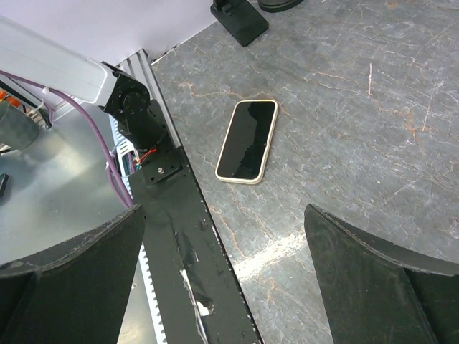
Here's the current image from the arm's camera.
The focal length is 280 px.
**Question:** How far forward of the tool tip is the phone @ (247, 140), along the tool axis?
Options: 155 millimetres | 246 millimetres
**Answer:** 246 millimetres

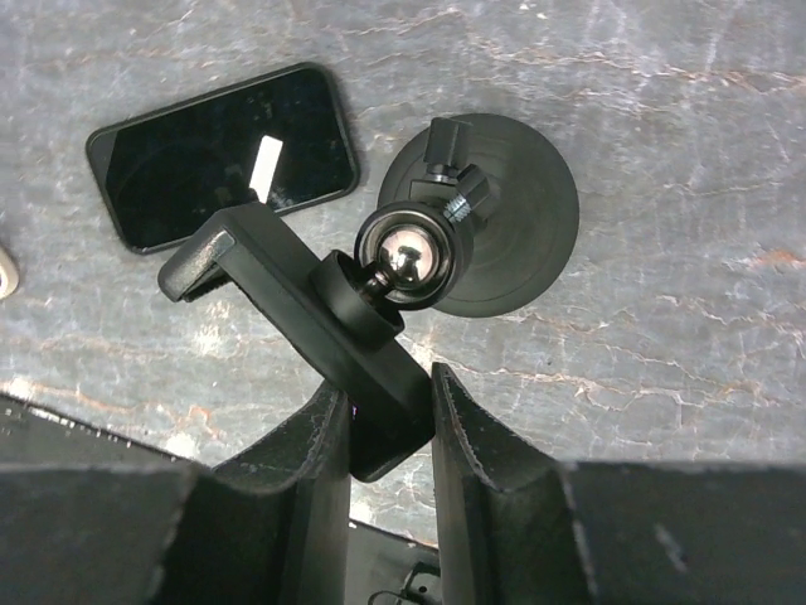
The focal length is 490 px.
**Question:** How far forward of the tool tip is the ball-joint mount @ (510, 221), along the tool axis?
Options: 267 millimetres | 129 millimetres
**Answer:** 129 millimetres

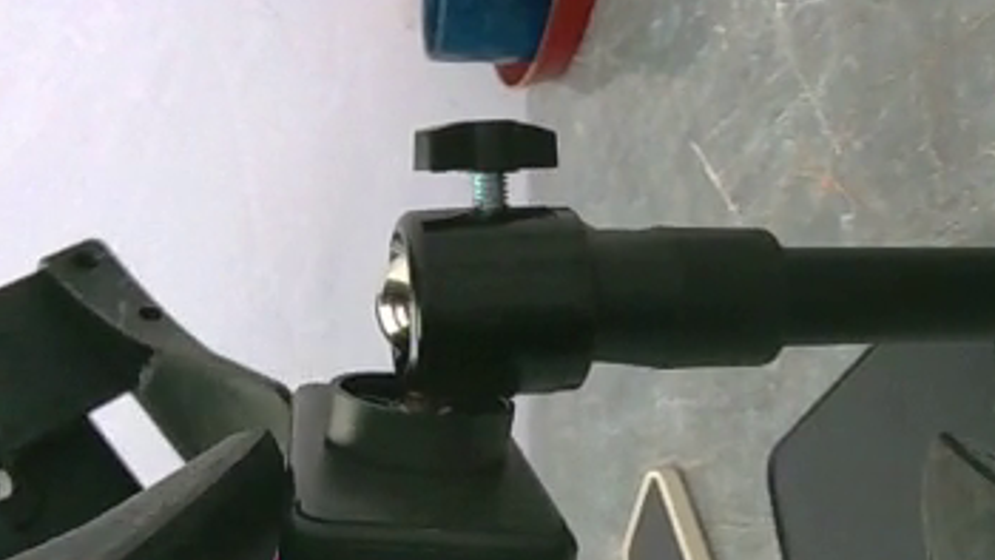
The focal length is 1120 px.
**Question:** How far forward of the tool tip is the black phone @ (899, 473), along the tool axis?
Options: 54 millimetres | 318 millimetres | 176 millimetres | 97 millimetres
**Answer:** 97 millimetres

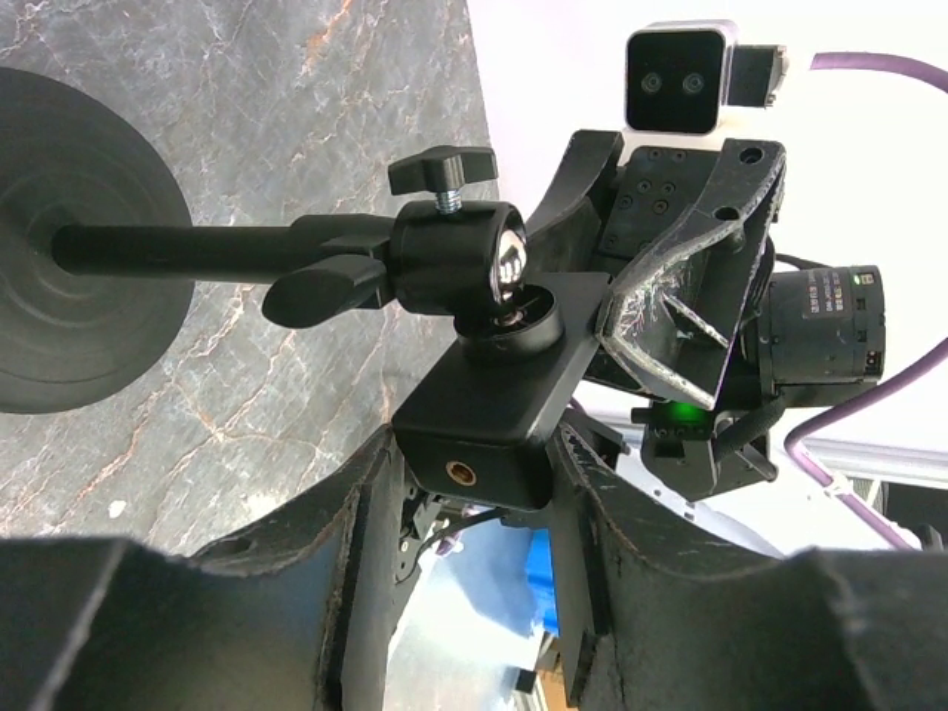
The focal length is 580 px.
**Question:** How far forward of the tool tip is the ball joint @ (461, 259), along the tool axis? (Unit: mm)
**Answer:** 17 millimetres

